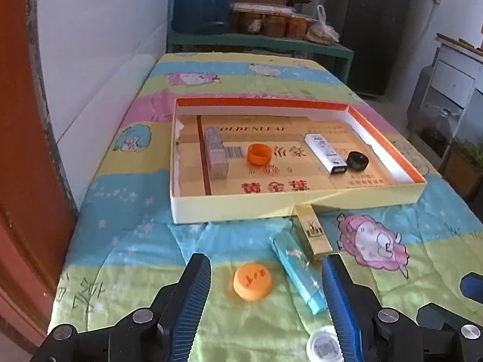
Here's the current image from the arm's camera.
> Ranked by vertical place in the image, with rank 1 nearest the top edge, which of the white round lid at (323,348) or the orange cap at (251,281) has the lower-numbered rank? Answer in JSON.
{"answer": "the orange cap"}
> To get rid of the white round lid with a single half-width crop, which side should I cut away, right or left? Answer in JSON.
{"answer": "right"}
